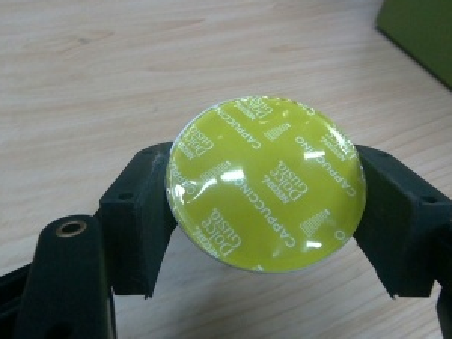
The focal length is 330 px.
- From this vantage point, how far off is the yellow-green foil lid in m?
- 0.076 m
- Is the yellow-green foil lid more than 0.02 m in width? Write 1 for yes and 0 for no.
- 1
